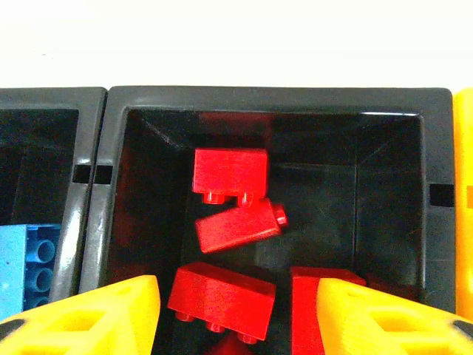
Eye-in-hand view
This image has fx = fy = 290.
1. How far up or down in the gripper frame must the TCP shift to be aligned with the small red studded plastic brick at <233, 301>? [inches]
1.4 down
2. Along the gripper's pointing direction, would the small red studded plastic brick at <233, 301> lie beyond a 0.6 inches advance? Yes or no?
Yes.
